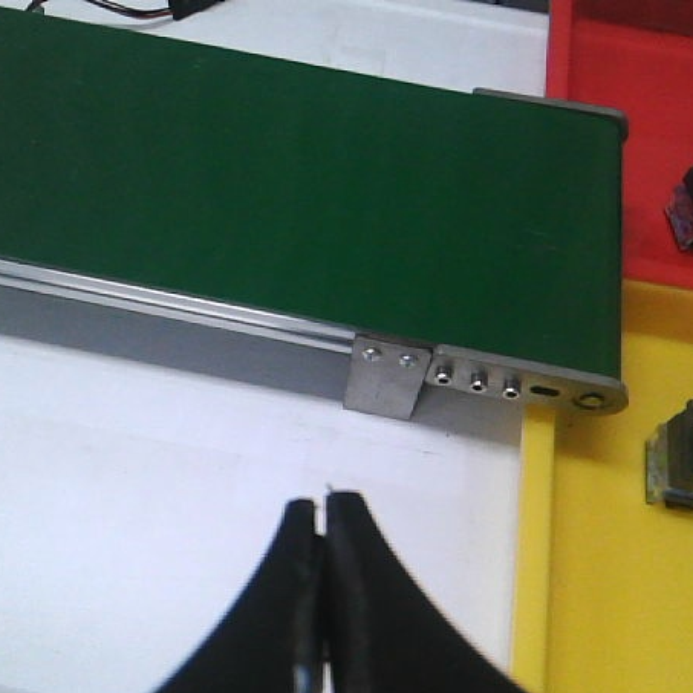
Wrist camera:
Is the yellow tray near x=664, y=620 closer to the image's right edge than to its left edge?
a: no
b: yes
Answer: b: yes
Which way should the wrist camera pan, right or left, to push the yellow tray near x=664, y=620 out of the image soonest?
a: right
b: left
Answer: b: left
